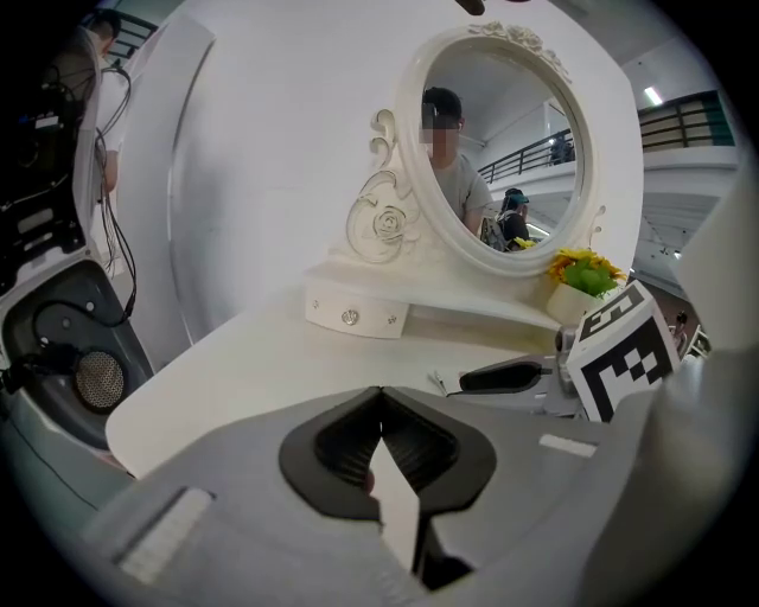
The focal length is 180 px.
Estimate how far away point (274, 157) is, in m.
0.355
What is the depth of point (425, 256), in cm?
35.8
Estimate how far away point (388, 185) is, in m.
0.303
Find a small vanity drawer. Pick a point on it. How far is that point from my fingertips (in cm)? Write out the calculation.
Where the fingertips would meet: pixel (391, 384), depth ≈ 11.0 cm
Small vanity drawer: pixel (338, 311), depth ≈ 27.7 cm
Ahead = object depth - fingertip depth = 27.7 - 11.0 = 16.7 cm
Right of the fingertips ≈ -7.1 cm
Down from the fingertips ≈ -3.9 cm
Straight-line distance = √(ahead² + right² + down²) = √(16.7² + (-7.1)² + (-3.9)²) = 18.6 cm
